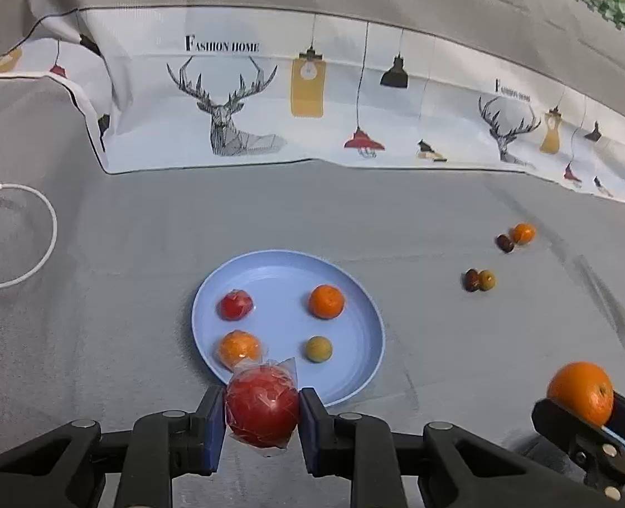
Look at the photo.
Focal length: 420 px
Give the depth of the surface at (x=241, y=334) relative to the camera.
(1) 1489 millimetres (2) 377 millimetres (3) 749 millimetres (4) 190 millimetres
2
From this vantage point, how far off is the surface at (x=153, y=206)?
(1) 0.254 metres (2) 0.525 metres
2
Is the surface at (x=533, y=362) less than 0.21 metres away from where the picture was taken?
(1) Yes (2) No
2
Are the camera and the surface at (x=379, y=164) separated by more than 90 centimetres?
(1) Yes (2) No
2
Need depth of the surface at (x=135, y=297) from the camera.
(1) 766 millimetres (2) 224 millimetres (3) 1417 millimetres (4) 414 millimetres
4
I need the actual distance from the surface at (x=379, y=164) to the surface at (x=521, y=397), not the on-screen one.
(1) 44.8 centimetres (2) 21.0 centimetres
1
